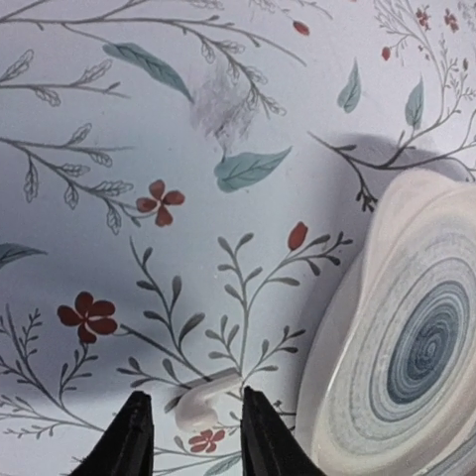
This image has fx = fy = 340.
Question: Is my end effector aligned on the earbud at <195, 416> inside 4.5 cm? Yes or no?
Answer: yes

Question: How far ahead of your fingertips is the earbud at <195, 416>, counting only the way the gripper faces (centimetres)? Round it.
Answer: about 2 cm

